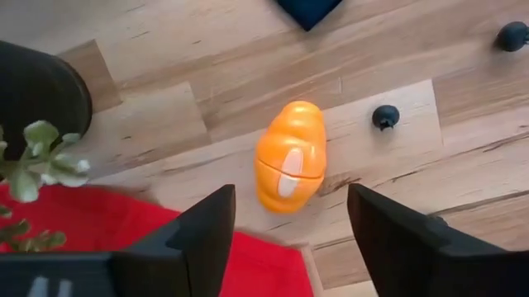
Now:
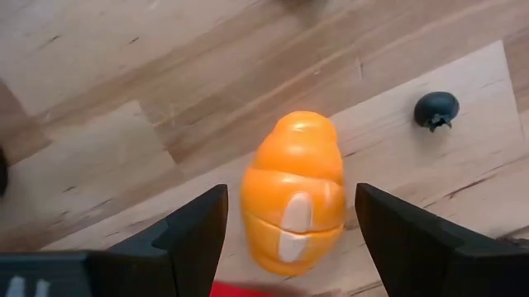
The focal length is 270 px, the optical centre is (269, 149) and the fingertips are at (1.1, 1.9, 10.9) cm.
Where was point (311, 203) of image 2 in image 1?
[302, 157]
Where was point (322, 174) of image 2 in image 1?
[311, 140]
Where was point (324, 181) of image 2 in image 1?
[311, 145]
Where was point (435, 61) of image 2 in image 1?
[389, 85]
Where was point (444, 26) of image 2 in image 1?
[396, 64]
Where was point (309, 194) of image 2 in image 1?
[301, 150]
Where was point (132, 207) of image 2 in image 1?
[169, 157]
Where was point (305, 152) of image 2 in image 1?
[301, 125]
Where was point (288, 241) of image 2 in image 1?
[285, 180]
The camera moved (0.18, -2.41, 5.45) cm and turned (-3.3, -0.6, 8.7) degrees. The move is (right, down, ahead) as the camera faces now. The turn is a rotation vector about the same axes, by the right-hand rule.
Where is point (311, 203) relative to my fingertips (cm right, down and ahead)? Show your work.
Match in image 1: (302, 157)
Lens distortion: small
Without the rotation = (302, 157) rotated by (3.3, 0.6, -8.7) degrees = (305, 136)
Parallax in y = 136 − 203 = -67 px
Pixels from centre = 136 − 149 = -13 px
Depth = (focal length × move down − pixels from centre × move ahead) ÷ parallax = (270 × (-2.41) − (-13) × 5.45) ÷ (-67) = (-650.7 − (-70.85)) ÷ (-67) = -579.85 ÷ (-67) = 8.7 cm
Right of the camera = (x − centre x) × depth ÷ focal length = (311 − 269) × 8.7 ÷ 270 = 1.4 cm
Down from the camera = (y − centre y) × depth ÷ focal length = (203 − 149) × 8.7 ÷ 270 = 1.7 cm
From the fingertips = (right, down, depth) − fingertips = (1.4, 1.7, 8.7) − (1.1, 1.9, 10.9) = (0.3, -0.2, -2.2) cm
Would the fingertips close on that exact spot? yes
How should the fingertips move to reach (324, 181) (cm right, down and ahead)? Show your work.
Match in image 1: (311, 145)
Lens distortion: small
Without the rotation = (311, 145) rotated by (3.3, 0.6, -8.7) degrees = (312, 123)
Parallax in y = 123 − 181 = -58 px
Pixels from centre = 123 − 149 = -26 px
Depth = (focal length × move down − pixels from centre × move ahead) ÷ parallax = (270 × (-2.41) − (-26) × 5.45) ÷ (-58) = (-650.7 − (-141.7)) ÷ (-58) = -509 ÷ (-58) = 8.8 cm
Right of the camera = (x − centre x) × depth ÷ focal length = (324 − 269) × 8.8 ÷ 270 = 1.8 cm
Down from the camera = (y − centre y) × depth ÷ focal length = (181 − 149) × 8.8 ÷ 270 = 1.0 cm
From the fingertips = (right, down, depth) − fingertips = (1.8, 1.0, 8.8) − (1.1, 1.9, 10.9) = (0.7, -0.9, -2.1) cm
Would the fingertips close on that exact spot? maybe
